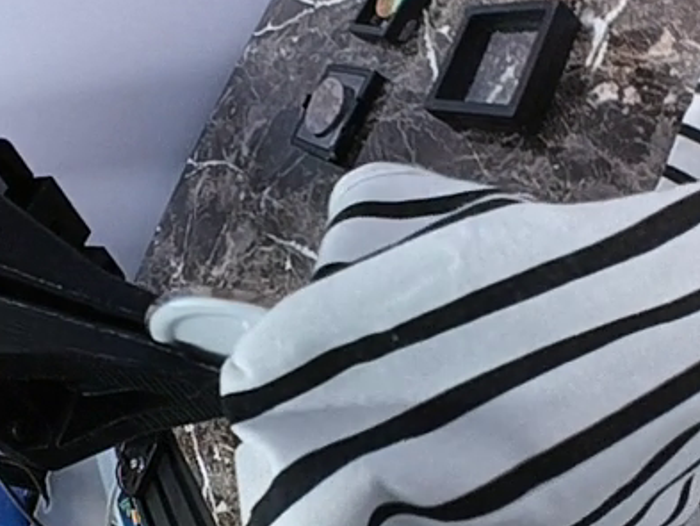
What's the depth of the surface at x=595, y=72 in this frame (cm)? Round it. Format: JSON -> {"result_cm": 26}
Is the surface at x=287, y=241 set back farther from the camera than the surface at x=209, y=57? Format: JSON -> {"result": false}
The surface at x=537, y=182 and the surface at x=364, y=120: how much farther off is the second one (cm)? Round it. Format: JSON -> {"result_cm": 13}
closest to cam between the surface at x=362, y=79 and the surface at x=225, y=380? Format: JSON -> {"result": "surface at x=225, y=380"}
